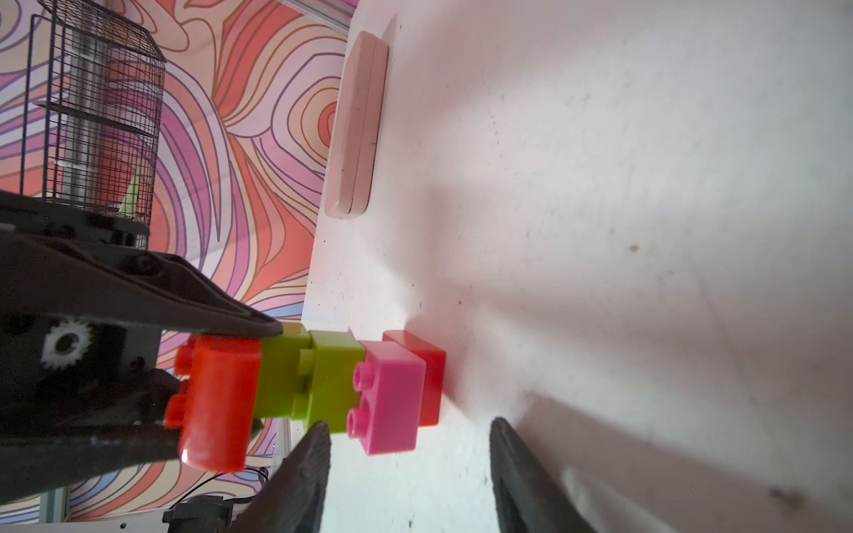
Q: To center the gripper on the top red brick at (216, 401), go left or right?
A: Left.
